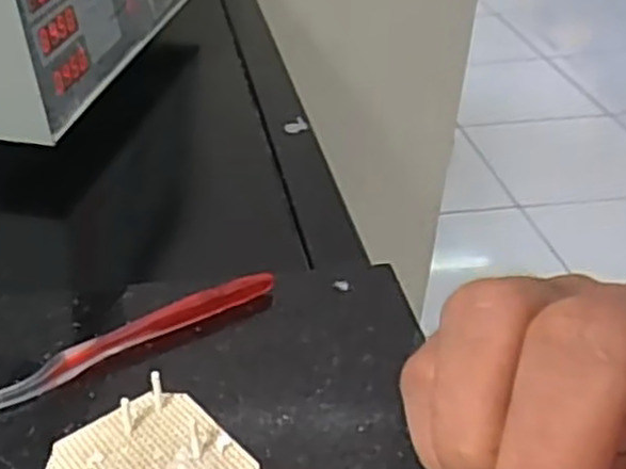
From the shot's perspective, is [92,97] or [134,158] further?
[134,158]

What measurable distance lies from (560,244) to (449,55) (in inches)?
29.79

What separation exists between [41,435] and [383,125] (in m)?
1.176

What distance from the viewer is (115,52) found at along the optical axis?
0.563 meters

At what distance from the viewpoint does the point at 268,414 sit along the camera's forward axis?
307mm

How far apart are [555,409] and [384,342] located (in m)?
0.210

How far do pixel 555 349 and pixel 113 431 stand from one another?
0.626ft

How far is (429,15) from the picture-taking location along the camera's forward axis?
1.290 metres

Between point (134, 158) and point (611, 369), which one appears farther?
point (134, 158)

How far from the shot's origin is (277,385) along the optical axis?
1.057 ft

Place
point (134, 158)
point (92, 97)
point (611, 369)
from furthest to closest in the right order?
point (134, 158) → point (92, 97) → point (611, 369)

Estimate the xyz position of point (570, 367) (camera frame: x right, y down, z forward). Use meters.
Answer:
(0.041, 0.023, 0.139)

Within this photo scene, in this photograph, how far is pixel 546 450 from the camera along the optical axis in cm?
13.7

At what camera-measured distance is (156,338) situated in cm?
34.0

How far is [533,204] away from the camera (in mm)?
1958

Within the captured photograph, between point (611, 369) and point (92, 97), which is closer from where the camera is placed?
point (611, 369)

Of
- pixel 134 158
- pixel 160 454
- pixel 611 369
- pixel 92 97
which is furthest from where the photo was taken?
pixel 134 158

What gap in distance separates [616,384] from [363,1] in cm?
111.8

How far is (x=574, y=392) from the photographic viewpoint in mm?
138

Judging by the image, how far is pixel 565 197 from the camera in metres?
2.012

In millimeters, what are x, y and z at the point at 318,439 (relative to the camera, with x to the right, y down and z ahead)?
(1, 81, 299)

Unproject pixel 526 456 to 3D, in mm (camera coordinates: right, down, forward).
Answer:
(35, 39, 139)
